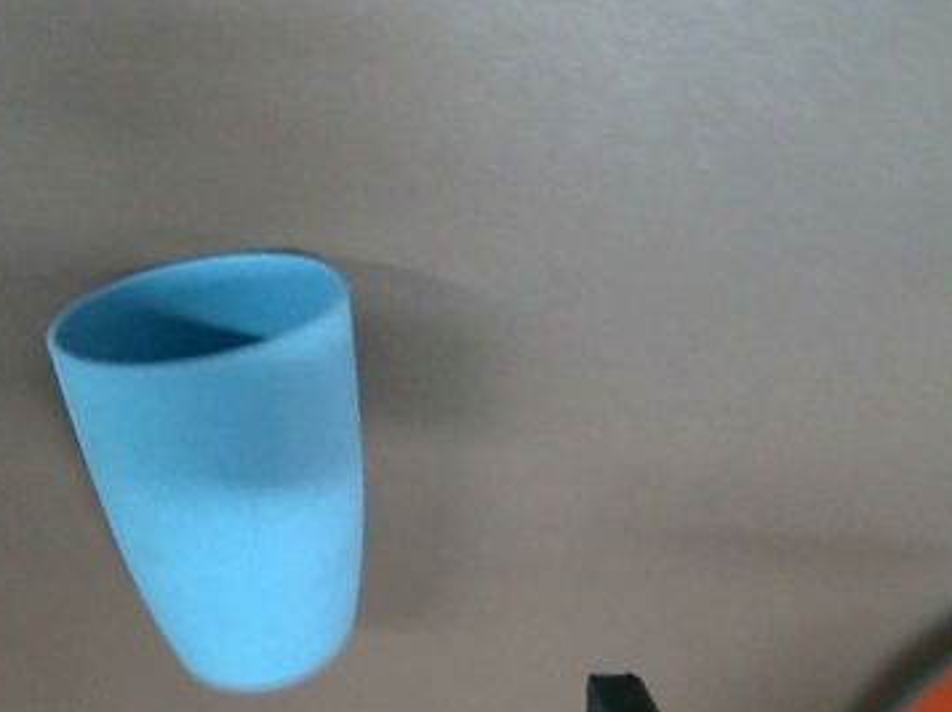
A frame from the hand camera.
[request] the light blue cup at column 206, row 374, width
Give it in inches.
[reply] Somewhere near 2.6 inches.
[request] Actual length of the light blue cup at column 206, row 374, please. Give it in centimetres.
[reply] It comes to about 11.8 centimetres.
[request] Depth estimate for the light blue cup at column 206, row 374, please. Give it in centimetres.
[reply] Close to 23.2 centimetres.
